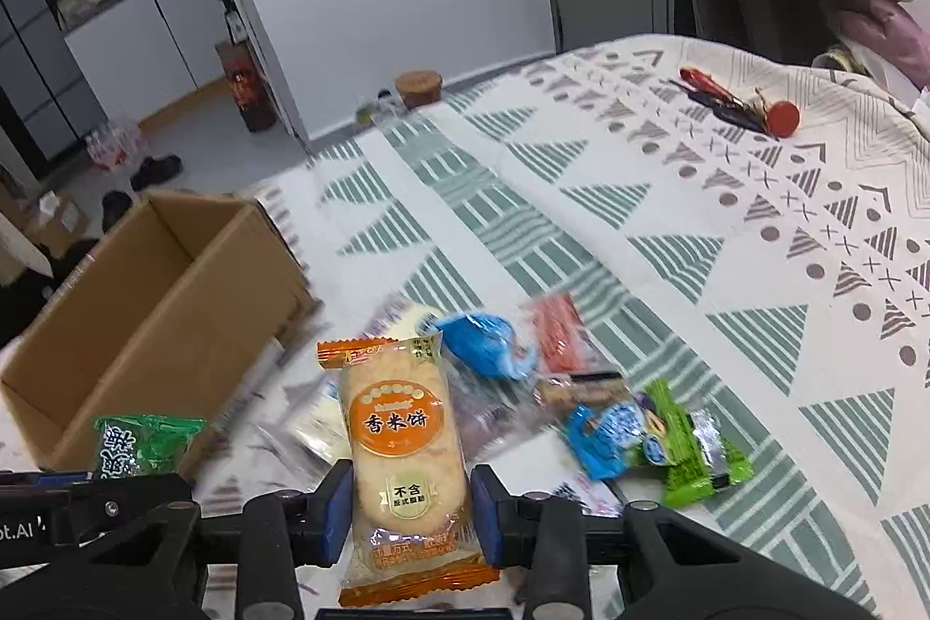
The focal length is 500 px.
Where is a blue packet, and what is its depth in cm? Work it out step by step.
Pixel: (484, 341)
Edge pixels: (455, 314), (527, 380)
Size in the image = √((527 - 455)² + (380 - 314)²) = 98 px
Real size ≈ 5.6 cm
Depth = focal length · real size / size in the image = 500 · 5.6 / 98 = 28.6 cm
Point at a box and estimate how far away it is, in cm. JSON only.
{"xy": [163, 341], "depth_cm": 25.2}
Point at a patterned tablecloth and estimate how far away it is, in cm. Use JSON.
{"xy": [699, 262], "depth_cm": 29.7}
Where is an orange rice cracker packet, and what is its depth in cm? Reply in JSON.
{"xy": [404, 457], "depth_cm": 13.2}
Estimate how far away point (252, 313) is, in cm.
29.9
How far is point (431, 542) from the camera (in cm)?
12.2
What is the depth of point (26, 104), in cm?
201.5
